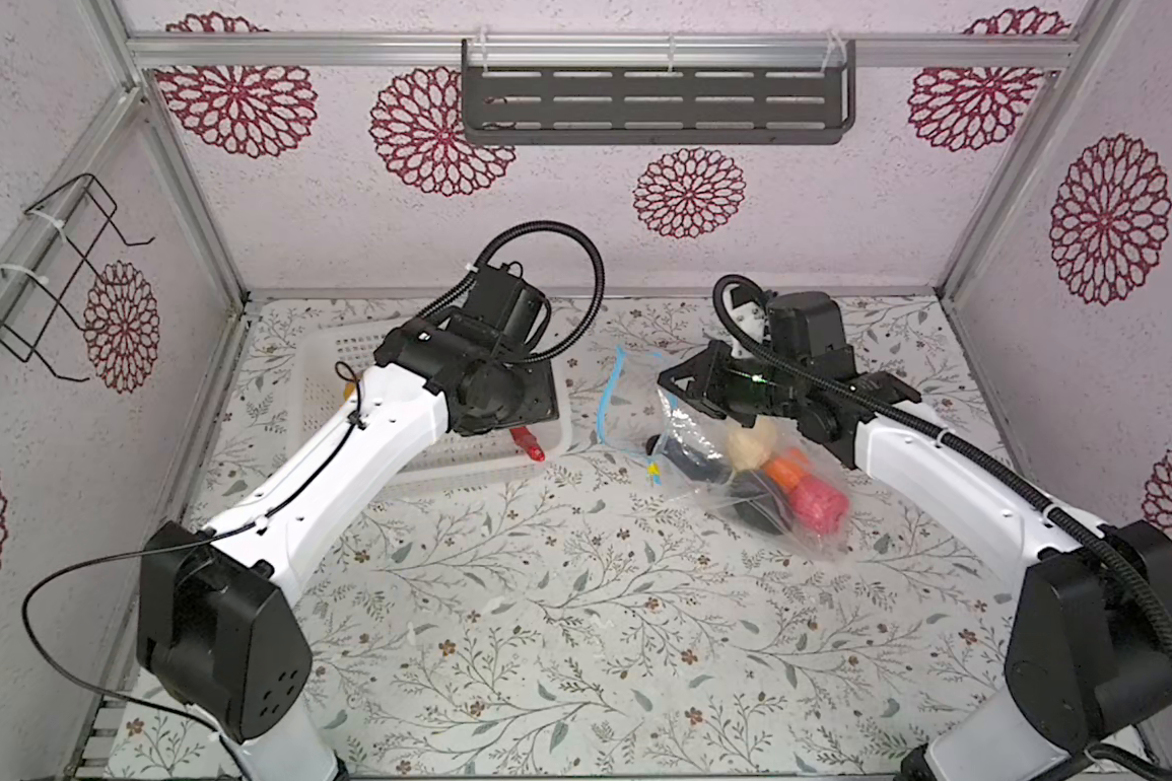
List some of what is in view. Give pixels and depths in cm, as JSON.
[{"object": "dark oval toy avocado", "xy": [764, 516], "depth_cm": 88.2}]
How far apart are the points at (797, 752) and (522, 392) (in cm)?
48.7
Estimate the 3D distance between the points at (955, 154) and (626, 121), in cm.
50.8
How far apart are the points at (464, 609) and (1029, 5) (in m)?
1.006
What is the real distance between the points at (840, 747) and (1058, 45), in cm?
88.8
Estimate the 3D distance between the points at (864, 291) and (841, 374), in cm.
64.4
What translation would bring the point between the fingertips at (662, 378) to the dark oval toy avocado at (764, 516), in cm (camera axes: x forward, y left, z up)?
2.0, -12.2, -16.2
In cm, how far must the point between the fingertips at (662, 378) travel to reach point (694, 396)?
10.6
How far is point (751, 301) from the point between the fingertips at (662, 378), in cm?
13.6
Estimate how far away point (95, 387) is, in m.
0.920
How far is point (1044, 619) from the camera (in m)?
0.459
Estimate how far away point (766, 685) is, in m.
0.846
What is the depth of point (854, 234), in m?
1.210
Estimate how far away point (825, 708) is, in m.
0.833
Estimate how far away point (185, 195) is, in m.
1.092
